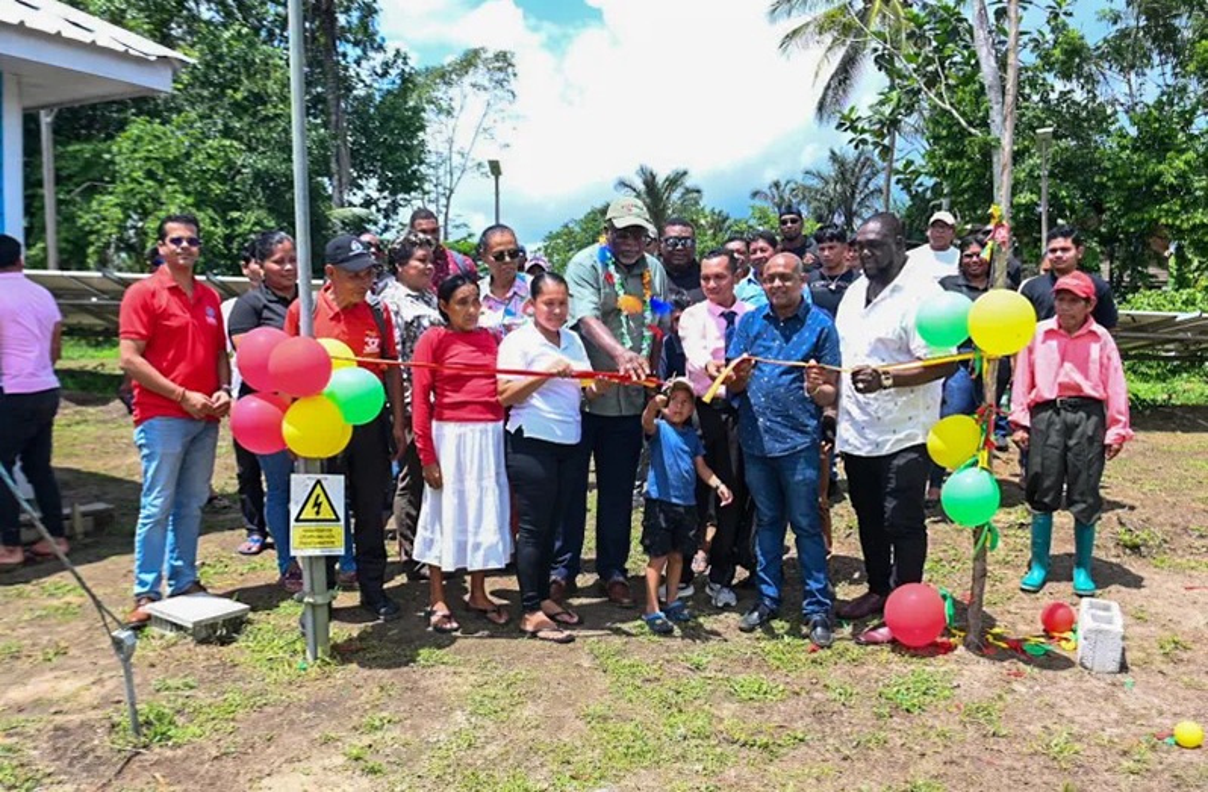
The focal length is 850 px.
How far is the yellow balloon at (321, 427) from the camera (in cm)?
396.3
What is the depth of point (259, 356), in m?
3.910
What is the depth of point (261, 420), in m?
4.094
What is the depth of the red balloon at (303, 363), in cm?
384.2
